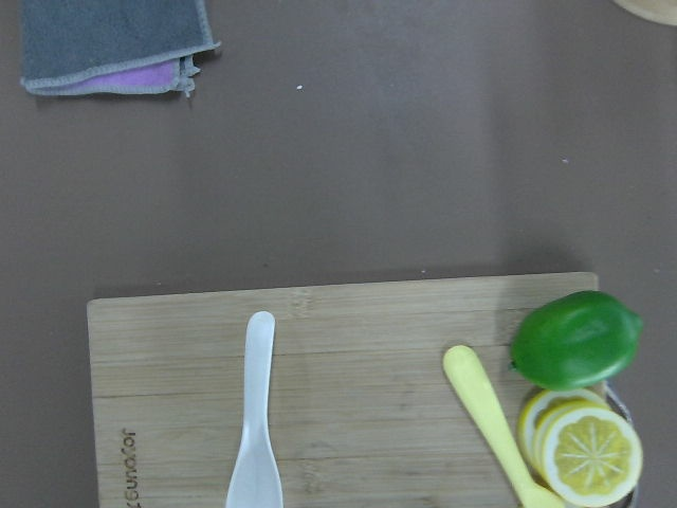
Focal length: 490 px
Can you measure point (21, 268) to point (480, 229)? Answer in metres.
roughly 0.320 m
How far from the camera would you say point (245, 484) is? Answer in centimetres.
Looks like 30.8 cm.
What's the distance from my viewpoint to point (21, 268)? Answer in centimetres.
It's 34.5 cm away.
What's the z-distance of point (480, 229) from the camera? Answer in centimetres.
Close to 32.3 cm.
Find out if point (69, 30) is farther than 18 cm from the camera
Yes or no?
yes
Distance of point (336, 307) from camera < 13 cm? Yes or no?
no
